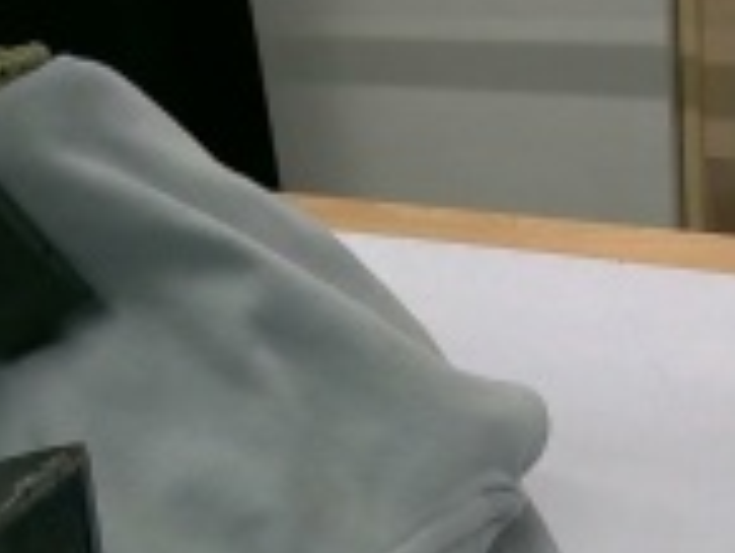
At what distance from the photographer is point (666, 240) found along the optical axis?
57.5 centimetres

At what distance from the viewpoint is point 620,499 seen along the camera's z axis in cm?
33.4

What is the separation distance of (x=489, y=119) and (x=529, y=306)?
52.33 inches

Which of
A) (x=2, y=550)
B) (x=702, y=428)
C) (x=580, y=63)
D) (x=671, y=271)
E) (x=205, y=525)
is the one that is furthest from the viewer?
(x=580, y=63)

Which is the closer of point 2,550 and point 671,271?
point 2,550

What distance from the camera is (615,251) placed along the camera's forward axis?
57.2cm

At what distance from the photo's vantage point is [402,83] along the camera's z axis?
72.68 inches

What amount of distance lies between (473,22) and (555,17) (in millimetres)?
139

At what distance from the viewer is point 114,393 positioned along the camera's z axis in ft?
0.732

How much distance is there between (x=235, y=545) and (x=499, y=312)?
0.288 metres

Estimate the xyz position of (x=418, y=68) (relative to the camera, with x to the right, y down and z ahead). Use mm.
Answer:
(89, -328, 1818)

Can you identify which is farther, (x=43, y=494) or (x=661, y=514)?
(x=661, y=514)

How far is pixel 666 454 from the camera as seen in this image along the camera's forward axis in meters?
0.352

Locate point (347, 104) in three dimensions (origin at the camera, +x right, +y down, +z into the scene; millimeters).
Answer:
(-25, -285, 1924)

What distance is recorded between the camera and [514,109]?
1.742 meters

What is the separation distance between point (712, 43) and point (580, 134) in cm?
24.4

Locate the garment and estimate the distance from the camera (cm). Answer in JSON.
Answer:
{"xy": [195, 433], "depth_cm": 21.8}

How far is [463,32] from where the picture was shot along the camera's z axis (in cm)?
174.7
